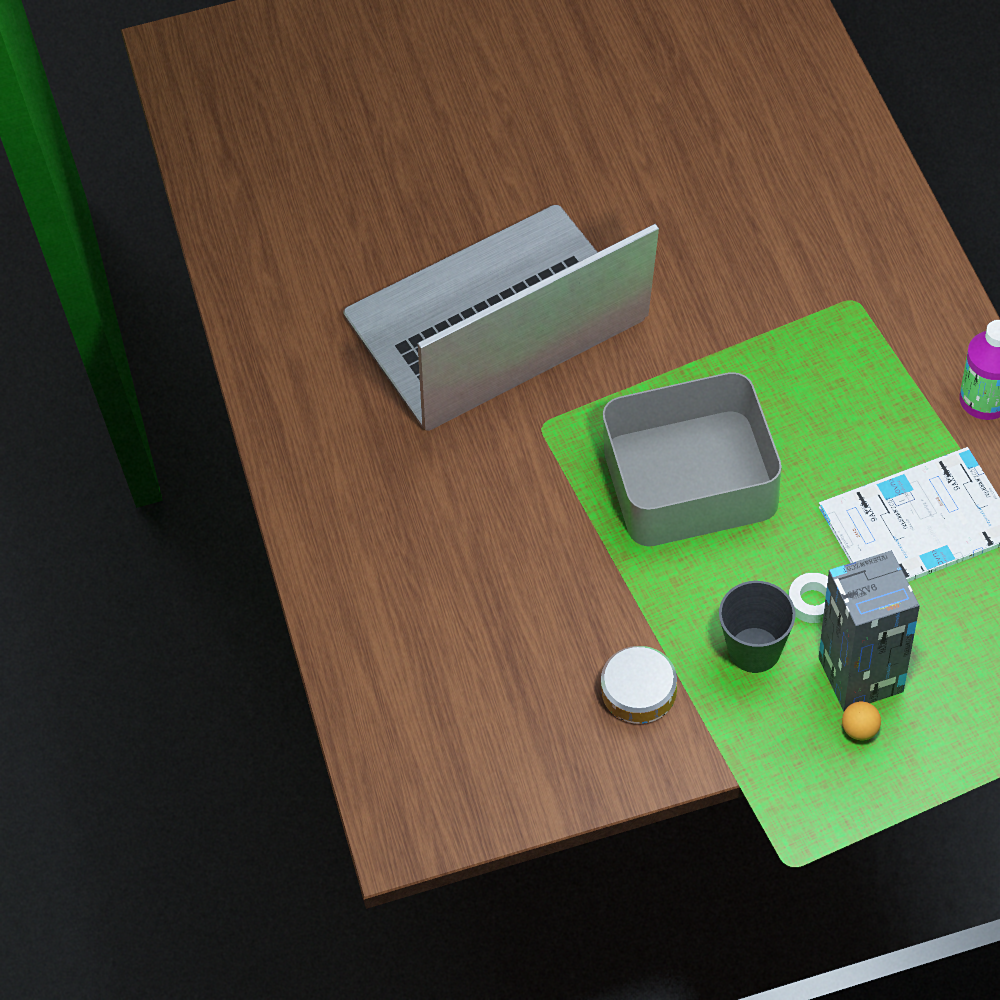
Of the spot at pixel (x=457, y=911) and the cup at (x=756, y=624), which lies nearer to the camera?
(A) the cup at (x=756, y=624) (B) the spot at pixel (x=457, y=911)

(A) the cup at (x=756, y=624)

Find the distance between the can at (x=639, y=684) and the camera.
(A) 0.33 m (B) 0.65 m (C) 1.28 m (D) 2.51 m

(D) 2.51 m

i need the depth for the spot at pixel (x=458, y=421)
(A) 1.97 m (B) 2.76 m

(B) 2.76 m

I need to know which is nearer the camera, the spot at pixel (x=848, y=181) or the spot at pixel (x=758, y=738).
(A) the spot at pixel (x=758, y=738) (B) the spot at pixel (x=848, y=181)

(A) the spot at pixel (x=758, y=738)

How far is the spot at pixel (x=572, y=227) from where the picture was taken?
(A) 2.90 m (B) 0.87 m (C) 1.59 m (D) 0.47 m

(A) 2.90 m

The box at (x=868, y=629) closer than 1.2 m to the lens?
(A) No (B) Yes

(A) No

